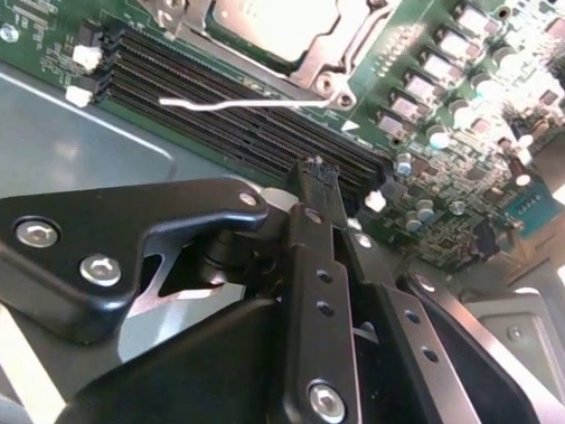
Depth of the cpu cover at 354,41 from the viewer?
17.4 cm

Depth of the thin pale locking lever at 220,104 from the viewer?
20.4 cm

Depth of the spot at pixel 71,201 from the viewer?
8.3 cm

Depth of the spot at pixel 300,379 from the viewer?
6.5 cm

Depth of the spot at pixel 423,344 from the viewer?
8.5 cm

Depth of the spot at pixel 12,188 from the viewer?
16.7 cm

